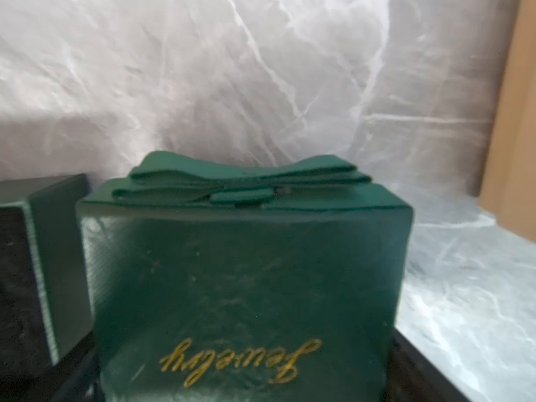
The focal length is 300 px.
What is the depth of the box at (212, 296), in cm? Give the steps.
Actual span ≈ 7.8 cm
Edge pixels: (90, 296), (397, 296)
Apparent span = 397 - 90 = 307 px
Distance from the camera = focal length × actual span / apparent span = 300 × 7.8 / 307 = 7.6 cm
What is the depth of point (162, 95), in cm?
11.1
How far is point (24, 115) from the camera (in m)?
0.11
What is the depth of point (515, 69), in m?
0.10
